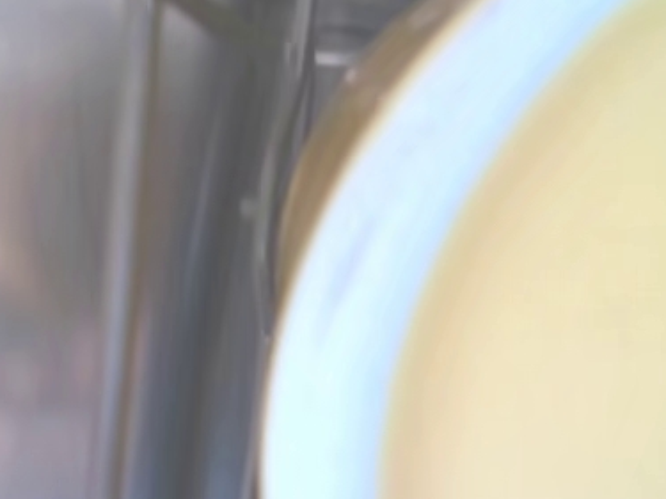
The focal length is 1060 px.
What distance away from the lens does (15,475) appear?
253 millimetres

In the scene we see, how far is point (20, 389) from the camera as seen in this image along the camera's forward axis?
0.251m

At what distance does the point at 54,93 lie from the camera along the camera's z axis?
0.245m

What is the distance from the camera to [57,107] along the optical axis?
24.6 cm

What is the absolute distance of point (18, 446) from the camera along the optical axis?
9.93 inches
